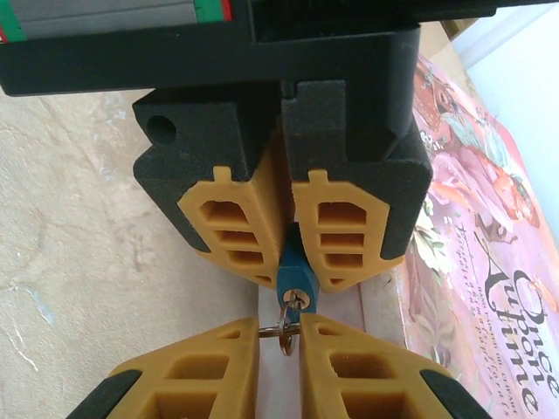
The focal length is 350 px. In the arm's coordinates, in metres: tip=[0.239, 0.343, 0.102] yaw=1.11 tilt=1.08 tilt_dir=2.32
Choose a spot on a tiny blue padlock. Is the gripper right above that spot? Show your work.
Tiny blue padlock: at (293, 266)
Where the gripper would land: (274, 332)
Offset right in the picture ≈ -0.001 m
Offset up in the picture ≈ 0.016 m
Picture right, in the arm's axes = (cos(yaw), sin(yaw)) = (cos(1.11), sin(1.11)) = (0.445, 0.896)
Picture up, in the arm's axes = (-sin(yaw), cos(yaw)) = (-0.896, 0.445)
Move = offset right * picture right + offset up * picture up = -0.001 * (0.445, 0.896) + 0.016 * (-0.896, 0.445) = (-0.015, 0.006) m
Goal = tip + move = (0.239, 0.343) + (-0.015, 0.006) = (0.224, 0.349) m
Distance to move = sqrt((-0.015)^2 + 0.006^2) = 0.016 m
Lined up (within 0.02 m)? 0.016 < 0.02, so yes
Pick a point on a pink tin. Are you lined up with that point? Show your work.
Pink tin: at (471, 219)
Where the gripper would land: (274, 332)
Offset right in the picture ≈ 0.110 m
Offset up in the picture ≈ 0.062 m
Picture right, in the arm's axes = (cos(yaw), sin(yaw)) = (cos(1.11), sin(1.11)) = (0.445, 0.896)
Picture up, in the arm's axes = (-sin(yaw), cos(yaw)) = (-0.896, 0.445)
Move = offset right * picture right + offset up * picture up = 0.110 * (0.445, 0.896) + 0.062 * (-0.896, 0.445) = (-0.007, 0.126) m
Goal = tip + move = (0.239, 0.343) + (-0.007, 0.126) = (0.232, 0.469) m
Distance to move = sqrt((-0.007)^2 + 0.126^2) = 0.126 m
Lined up (within 0.02 m)? 0.126 >= 0.02, so no
